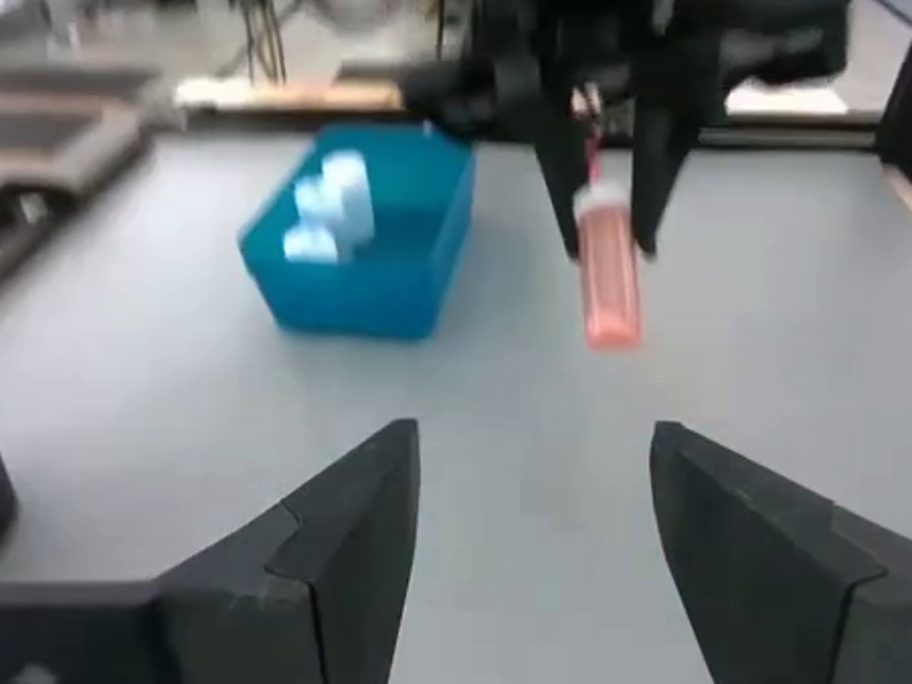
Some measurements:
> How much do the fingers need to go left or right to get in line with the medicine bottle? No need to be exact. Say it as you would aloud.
Four centimetres right
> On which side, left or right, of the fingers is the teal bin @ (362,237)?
Left
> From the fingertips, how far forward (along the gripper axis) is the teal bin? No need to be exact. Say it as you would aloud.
Forty centimetres
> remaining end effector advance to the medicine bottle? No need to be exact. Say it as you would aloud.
Fifteen centimetres
